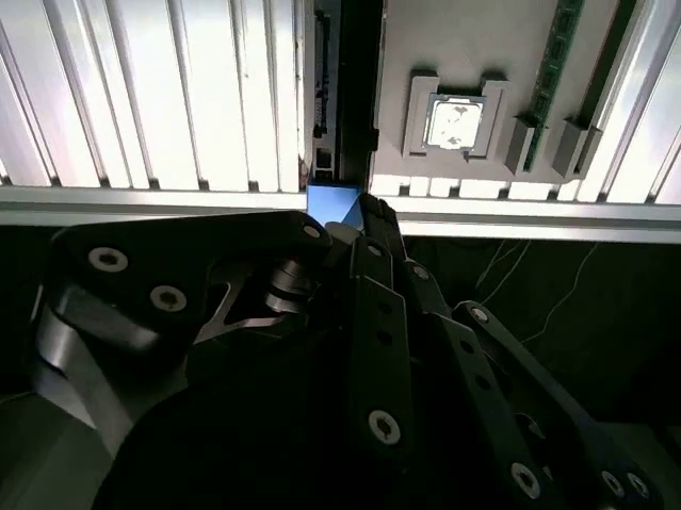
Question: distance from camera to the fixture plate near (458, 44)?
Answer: Roughly 26.6 cm.

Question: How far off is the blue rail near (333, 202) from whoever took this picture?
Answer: 16.4 cm, roughly.

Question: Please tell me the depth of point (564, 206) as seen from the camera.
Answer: I'd estimate 34.1 cm.

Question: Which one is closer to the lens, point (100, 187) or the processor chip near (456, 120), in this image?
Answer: the processor chip near (456, 120)

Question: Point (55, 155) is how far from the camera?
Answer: Its depth is about 32.0 cm.

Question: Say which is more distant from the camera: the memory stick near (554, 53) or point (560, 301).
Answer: My answer is point (560, 301).

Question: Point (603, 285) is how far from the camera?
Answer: Somewhere near 146.0 cm.

